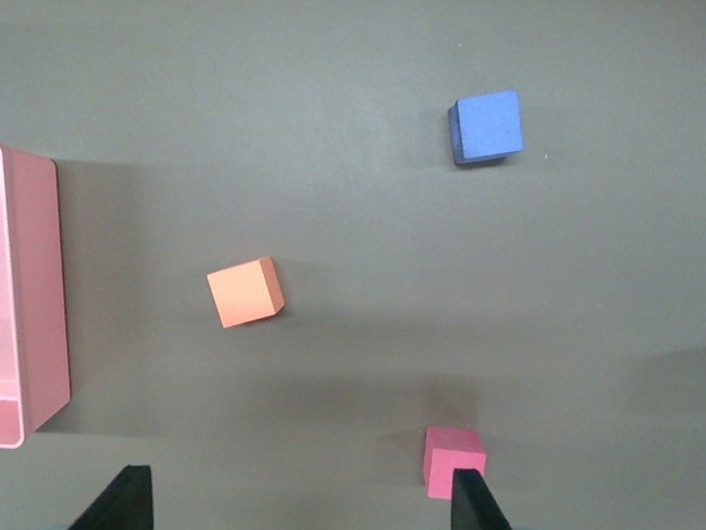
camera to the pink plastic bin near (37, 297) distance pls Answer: 54.1 centimetres
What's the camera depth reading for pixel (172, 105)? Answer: 57.3 centimetres
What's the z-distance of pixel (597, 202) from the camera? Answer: 57.1 centimetres
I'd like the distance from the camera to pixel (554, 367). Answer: 59.2 centimetres
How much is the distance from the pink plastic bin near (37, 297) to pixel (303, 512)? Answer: 40.4 centimetres
